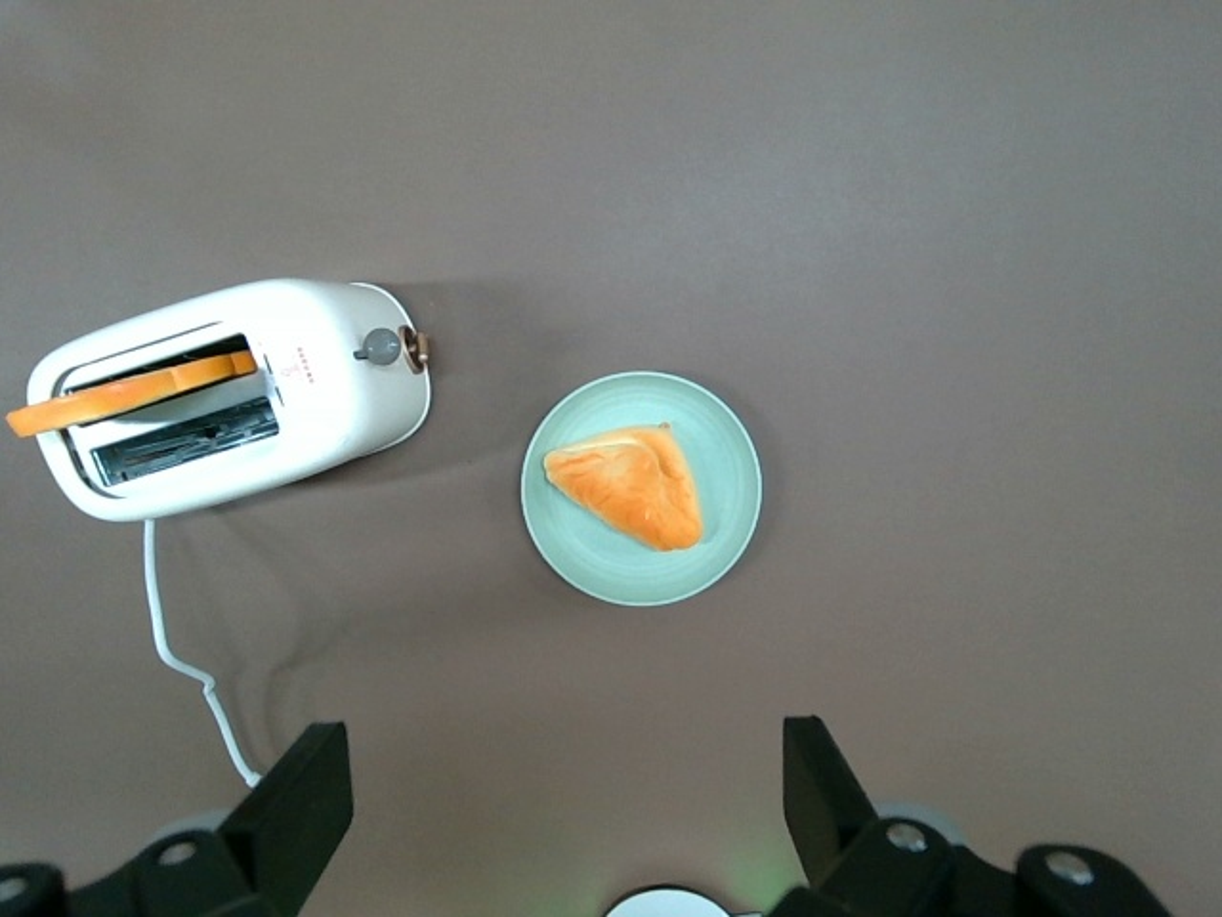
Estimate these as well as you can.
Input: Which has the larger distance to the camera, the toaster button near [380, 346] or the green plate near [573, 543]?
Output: the green plate
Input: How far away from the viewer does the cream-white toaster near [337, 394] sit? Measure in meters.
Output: about 0.466 meters
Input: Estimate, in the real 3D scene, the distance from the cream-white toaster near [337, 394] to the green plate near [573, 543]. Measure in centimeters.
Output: about 24.7 centimeters
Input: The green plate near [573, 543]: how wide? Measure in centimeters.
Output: about 20.1 centimeters
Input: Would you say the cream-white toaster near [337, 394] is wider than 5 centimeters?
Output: yes
